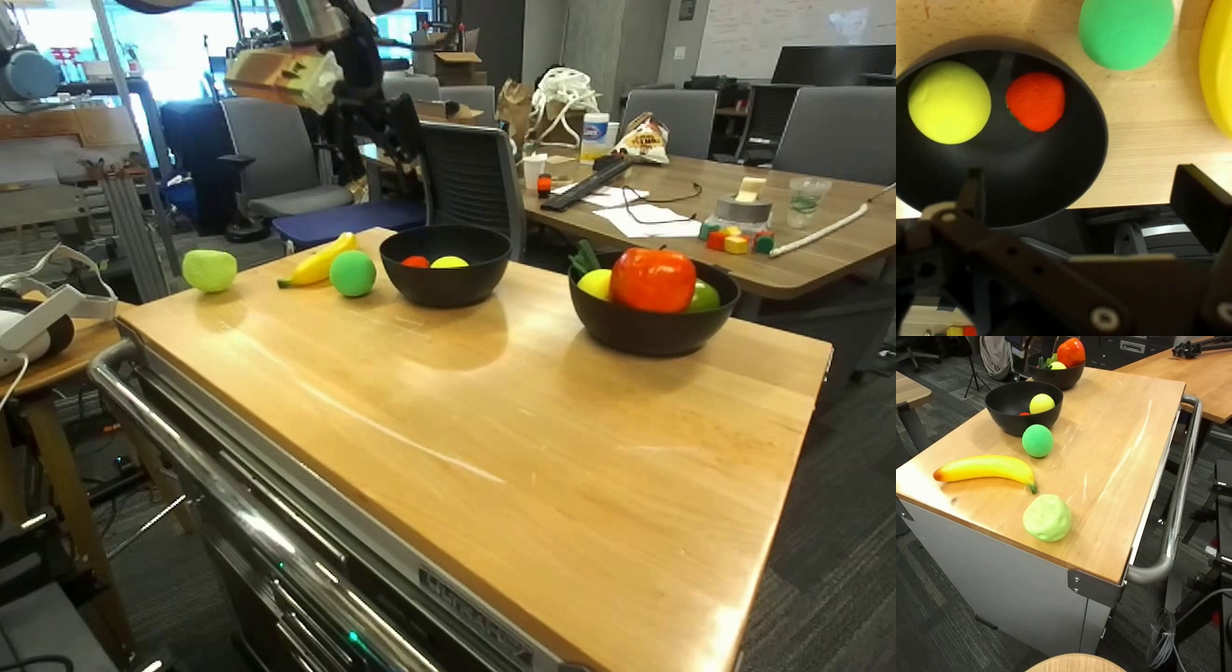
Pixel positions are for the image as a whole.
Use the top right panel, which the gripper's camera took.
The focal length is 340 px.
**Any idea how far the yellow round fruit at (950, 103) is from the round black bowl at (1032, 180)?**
Roughly 0.118 m.

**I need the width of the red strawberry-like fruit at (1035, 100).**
Roughly 0.045 m.

